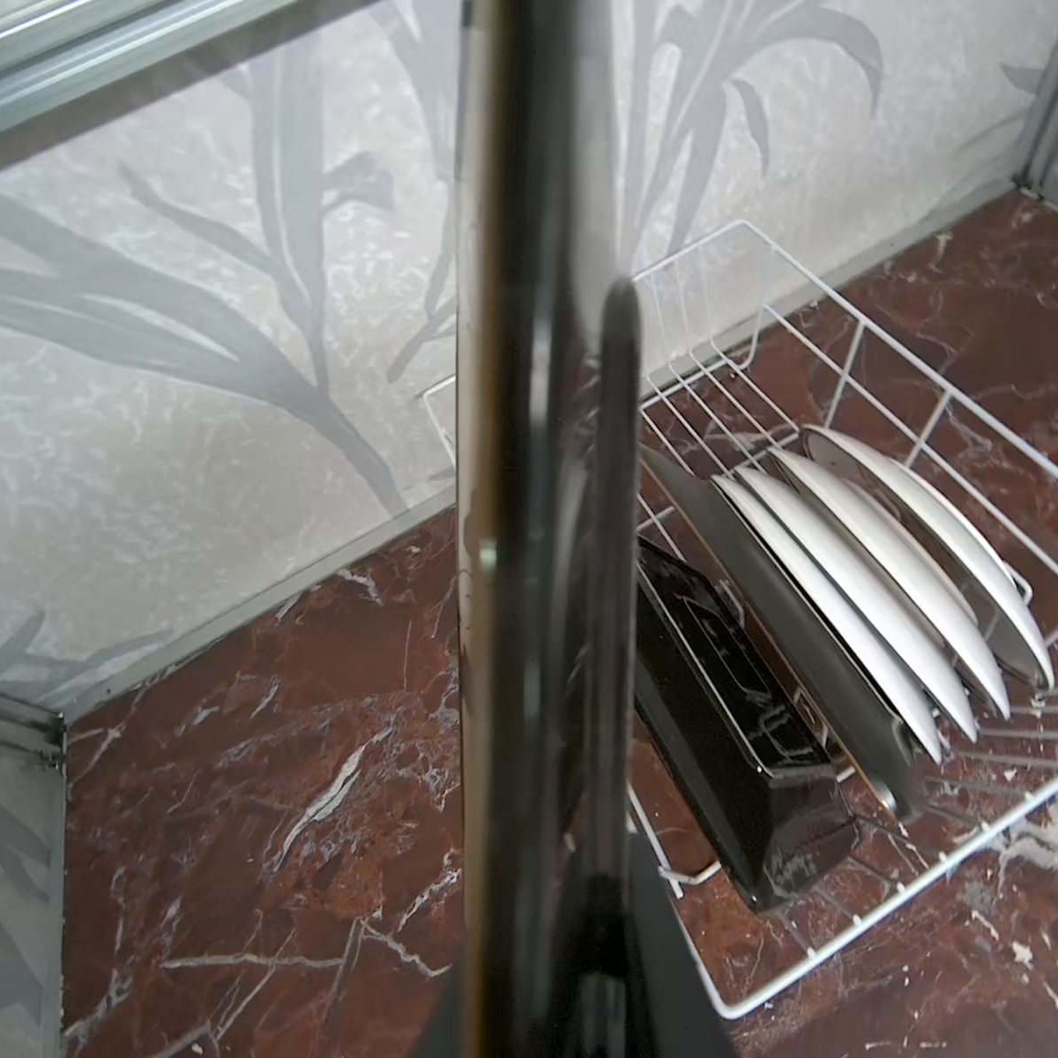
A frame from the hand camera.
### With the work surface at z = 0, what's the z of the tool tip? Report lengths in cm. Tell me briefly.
I'd estimate 35.3 cm.

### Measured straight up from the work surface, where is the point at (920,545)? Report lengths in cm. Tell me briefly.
Its height is 17.7 cm.

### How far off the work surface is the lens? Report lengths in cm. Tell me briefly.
The camera is at 45.8 cm.

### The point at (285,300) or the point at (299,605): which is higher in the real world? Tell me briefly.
It's the point at (285,300).

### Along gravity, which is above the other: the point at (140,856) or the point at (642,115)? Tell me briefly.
It's the point at (642,115).

